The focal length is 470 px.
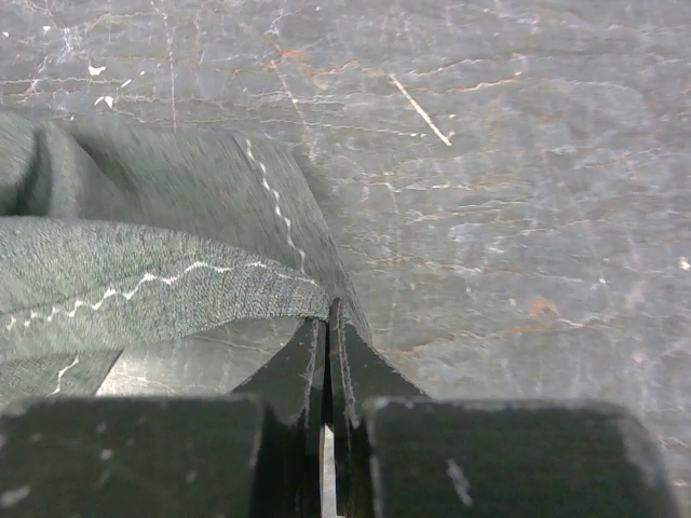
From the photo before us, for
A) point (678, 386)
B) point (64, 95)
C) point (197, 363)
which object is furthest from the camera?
point (678, 386)

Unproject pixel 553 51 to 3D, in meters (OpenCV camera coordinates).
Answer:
(0.167, -0.167, 0.377)

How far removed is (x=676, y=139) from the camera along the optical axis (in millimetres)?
377

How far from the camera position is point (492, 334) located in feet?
1.055

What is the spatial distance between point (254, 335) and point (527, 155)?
23.9 centimetres

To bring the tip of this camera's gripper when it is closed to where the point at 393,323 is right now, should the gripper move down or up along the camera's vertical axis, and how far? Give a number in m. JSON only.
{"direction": "down", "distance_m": 0.026}

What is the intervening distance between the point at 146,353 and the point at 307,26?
10.19 inches

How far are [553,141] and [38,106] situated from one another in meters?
0.369

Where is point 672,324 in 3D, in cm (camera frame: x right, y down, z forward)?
(23.9, 4.8, 34.4)

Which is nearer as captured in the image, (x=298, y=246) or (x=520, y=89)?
(x=298, y=246)

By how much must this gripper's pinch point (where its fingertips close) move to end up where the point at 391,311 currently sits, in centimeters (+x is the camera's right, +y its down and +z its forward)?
(3.6, 1.8, 16.5)

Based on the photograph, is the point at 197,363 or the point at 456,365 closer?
the point at 197,363

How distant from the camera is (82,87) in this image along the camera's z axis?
0.313 m

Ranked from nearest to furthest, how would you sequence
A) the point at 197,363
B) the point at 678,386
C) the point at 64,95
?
1. the point at 197,363
2. the point at 64,95
3. the point at 678,386

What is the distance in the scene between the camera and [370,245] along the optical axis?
32.1 cm

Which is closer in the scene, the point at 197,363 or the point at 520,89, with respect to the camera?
the point at 197,363

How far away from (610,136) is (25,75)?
16.92 inches

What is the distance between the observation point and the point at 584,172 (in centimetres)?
35.9

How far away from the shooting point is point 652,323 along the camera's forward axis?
34.2cm

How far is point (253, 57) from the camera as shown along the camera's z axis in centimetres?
33.6

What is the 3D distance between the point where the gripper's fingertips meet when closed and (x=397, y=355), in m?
0.171

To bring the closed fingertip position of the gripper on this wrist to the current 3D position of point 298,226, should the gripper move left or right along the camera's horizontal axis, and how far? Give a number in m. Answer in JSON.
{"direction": "left", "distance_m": 0.025}

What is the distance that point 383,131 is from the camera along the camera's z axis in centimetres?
34.0

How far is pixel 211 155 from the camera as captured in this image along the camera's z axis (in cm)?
30.2

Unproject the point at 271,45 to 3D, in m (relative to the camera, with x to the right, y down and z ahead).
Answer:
(-0.054, -0.156, 0.340)

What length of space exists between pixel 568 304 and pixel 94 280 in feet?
0.990

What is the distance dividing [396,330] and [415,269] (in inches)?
1.74
